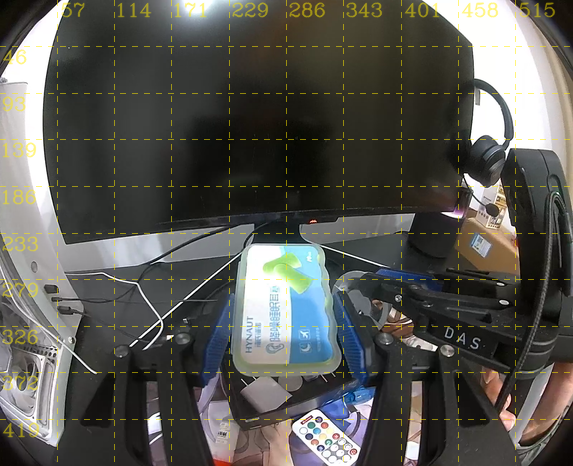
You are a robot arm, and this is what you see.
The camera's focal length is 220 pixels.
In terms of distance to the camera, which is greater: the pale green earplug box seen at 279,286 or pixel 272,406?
Looks like pixel 272,406.
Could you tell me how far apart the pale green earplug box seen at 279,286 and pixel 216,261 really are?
My estimate is 35.4 cm.
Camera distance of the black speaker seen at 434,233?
The camera is 44.8 cm from the black speaker seen at 434,233.
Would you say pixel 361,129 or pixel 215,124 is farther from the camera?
Pixel 361,129 is further away.
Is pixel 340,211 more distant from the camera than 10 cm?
yes
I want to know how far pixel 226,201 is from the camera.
The camera is 20.9 cm from pixel 226,201.
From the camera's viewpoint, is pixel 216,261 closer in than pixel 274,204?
no
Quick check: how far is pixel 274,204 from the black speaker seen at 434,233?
About 44.0 cm apart.
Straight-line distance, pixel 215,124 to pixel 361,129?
~15.0 cm
